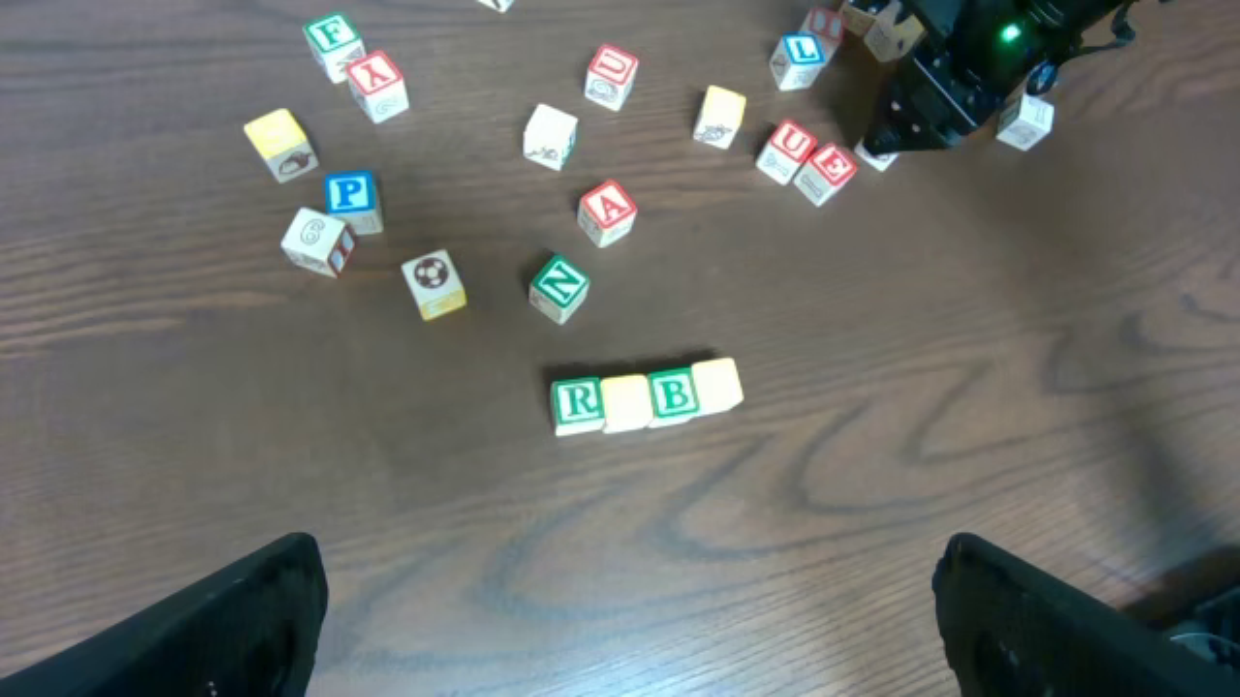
Input: is the pale yellow-faced cube at (626, 390) less than 0.05 m across
Output: yes
Input: Imagine someone sliding the plain block at (433, 279) over to the pale yellow-faced cube at (626, 390). Right or left, in the image?
Output: right
Input: If you start at the plain block at (433, 279) and move toward the pale yellow-faced cube at (626, 390) in the picture, do you go down or up?
Output: down
